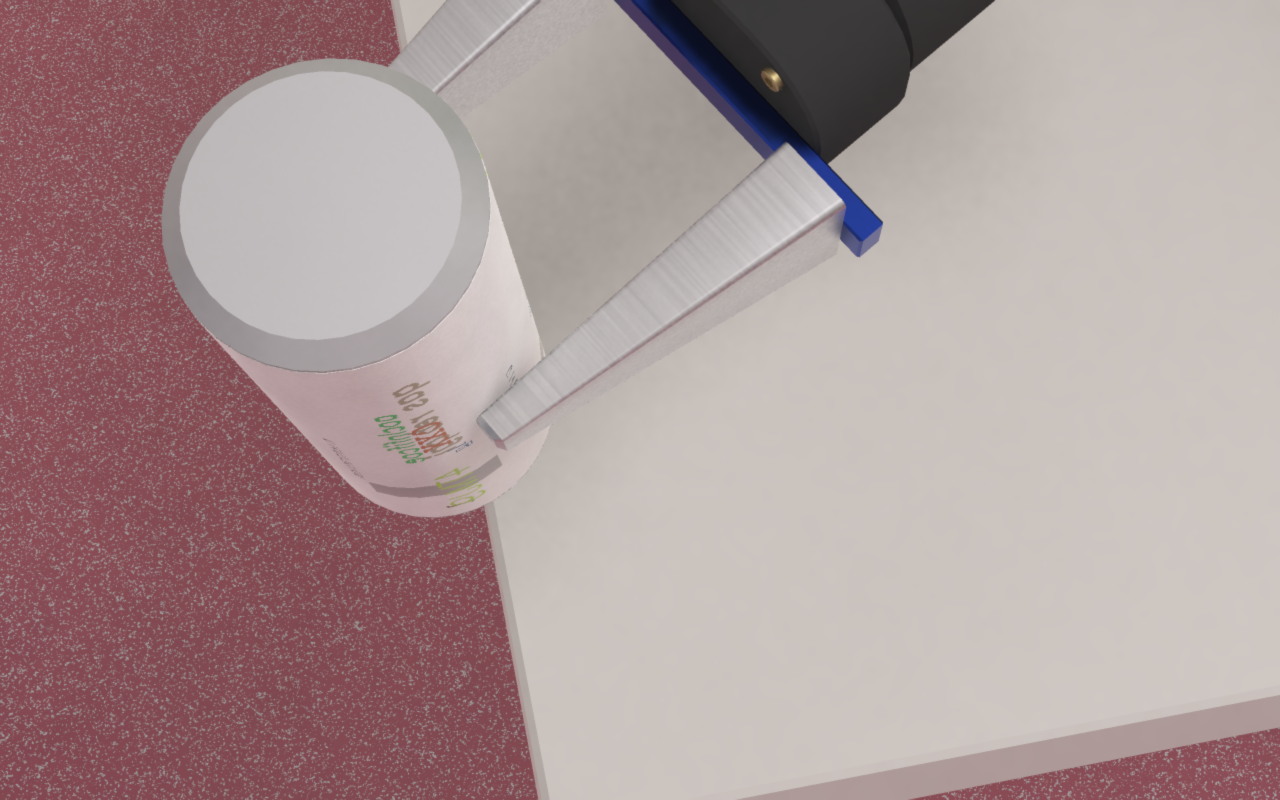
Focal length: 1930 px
Q1. Tell me the distance from the viewpoint to the spot at pixel (270, 322). Give it in millimetres.
A1. 300

Q2. Tell me the distance from the viewpoint to the can located at (358, 276). Give it in millimetres.
A2. 302

Q3. Tell me the distance from the viewpoint to the spot at pixel (419, 77). Give it in millimetres.
A3. 372

Q4. Tell me the distance from the viewpoint to the spot at pixel (758, 553). Give it in millimetres.
A4. 548

Q5. Tell me the distance from the viewpoint to the spot at pixel (330, 796). Give it in millimetres.
A5. 1346

Q6. Tell me the distance from the viewpoint to the spot at pixel (689, 253). Give it in millimetres.
A6. 359

Q7. Is the spot at pixel (547, 333) less than 280 mm out from the lens?
A7. No

